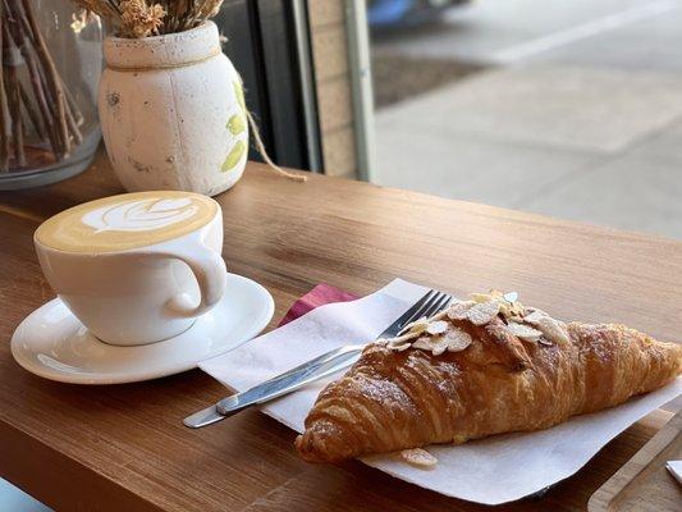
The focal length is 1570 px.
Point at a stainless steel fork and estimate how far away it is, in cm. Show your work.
Pixel: (314, 366)
Edge pixels: (186, 425), (449, 300)
Span in the image = sqrt((449 - 186)^2 + (425 - 300)^2) = 291 px
Real span: about 16.4 cm
Distance from the camera = focal length * real span / span in the image = 1570 * 16.4 / 291 = 88.5 cm
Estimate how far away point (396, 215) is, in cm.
115.2
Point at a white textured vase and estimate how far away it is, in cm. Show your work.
Pixel: (173, 113)
Edge pixels: (146, 37), (204, 193)
Span in the image = sqrt((204 - 146)^2 + (193 - 37)^2) = 166 px
Real span: about 12.6 cm
Distance from the camera = focal length * real span / span in the image = 1570 * 12.6 / 166 = 119.2 cm
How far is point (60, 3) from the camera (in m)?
1.276
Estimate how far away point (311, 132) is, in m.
1.575
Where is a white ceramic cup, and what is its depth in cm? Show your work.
Pixel: (140, 282)
Edge pixels: (55, 292), (224, 272)
Span in the image = sqrt((224 - 55)^2 + (292 - 272)^2) = 170 px
Real span: about 9.9 cm
Distance from the camera = focal length * real span / span in the image = 1570 * 9.9 / 170 = 91.4 cm
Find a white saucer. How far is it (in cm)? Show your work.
Pixel: (147, 361)
Edge pixels: (17, 359), (270, 318)
Span in the image = sqrt((270 - 17)^2 + (359 - 318)^2) = 256 px
Real span: about 15.5 cm
Distance from the camera = focal length * real span / span in the image = 1570 * 15.5 / 256 = 95.1 cm
